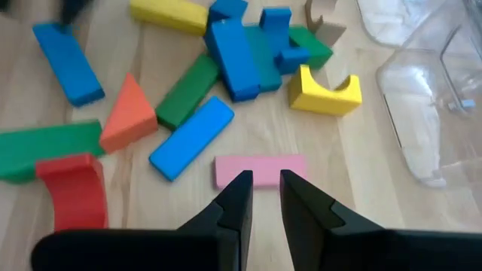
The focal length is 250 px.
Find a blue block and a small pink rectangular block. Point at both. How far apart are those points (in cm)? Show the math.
Blue block: pixel (59, 44), depth ≈ 19.7 cm
Small pink rectangular block: pixel (266, 165), depth ≈ 20.0 cm
Difference in the image plane ≈ 19.5 cm
Depth difference = 20.0 - 19.7 = 0.3 cm
Distance = √(difference in the image plane² + depth difference²) = √(19.5² + 0.3²) = 19.5 cm
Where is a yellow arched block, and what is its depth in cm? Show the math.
Location: (312, 98)
Edges: (288, 85), (361, 97)
Size in pixels = √((361 - 288)² + (97 - 85)²) = 74 px
Actual size ≈ 6.8 cm
Depth = focal length × actual size / size in pixels = 250 × 6.8 / 74 = 23.0 cm
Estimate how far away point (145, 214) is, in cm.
17.9
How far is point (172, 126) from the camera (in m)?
0.197
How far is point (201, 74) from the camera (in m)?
0.217
